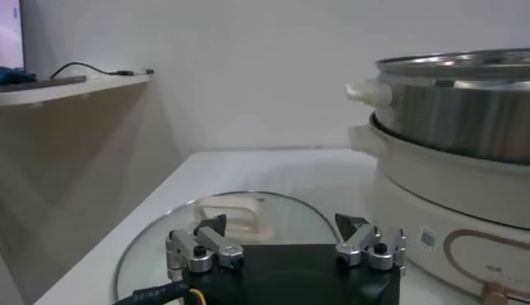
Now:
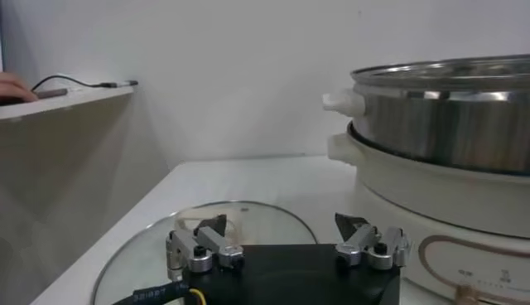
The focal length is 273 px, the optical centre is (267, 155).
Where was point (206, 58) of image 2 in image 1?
[222, 47]
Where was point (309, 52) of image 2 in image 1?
[327, 42]
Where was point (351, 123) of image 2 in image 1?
[374, 114]
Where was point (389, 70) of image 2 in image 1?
[417, 60]
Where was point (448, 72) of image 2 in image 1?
[478, 63]
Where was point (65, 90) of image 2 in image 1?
[85, 77]
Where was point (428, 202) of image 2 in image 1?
[455, 195]
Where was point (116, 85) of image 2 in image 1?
[132, 74]
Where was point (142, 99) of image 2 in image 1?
[157, 87]
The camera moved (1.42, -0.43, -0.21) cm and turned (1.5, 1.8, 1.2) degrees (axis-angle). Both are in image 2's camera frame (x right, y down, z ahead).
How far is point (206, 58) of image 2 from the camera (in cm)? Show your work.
Match in image 1: (222, 47)
Lens distortion: small
With the camera's turn undone = (222, 47) rotated by (-1.5, -1.8, -1.2) degrees = (211, 56)
Parallax in x = 211 − 206 = 5 px, too small to triangulate
Estimated depth ≈ 64.6 cm
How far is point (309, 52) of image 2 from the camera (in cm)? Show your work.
Match in image 1: (327, 42)
Lens distortion: small
With the camera's turn undone = (327, 42) rotated by (-1.5, -1.8, -1.2) degrees = (315, 50)
Parallax in x = 315 − 309 = 6 px, too small to triangulate
Estimated depth ≈ 62.2 cm
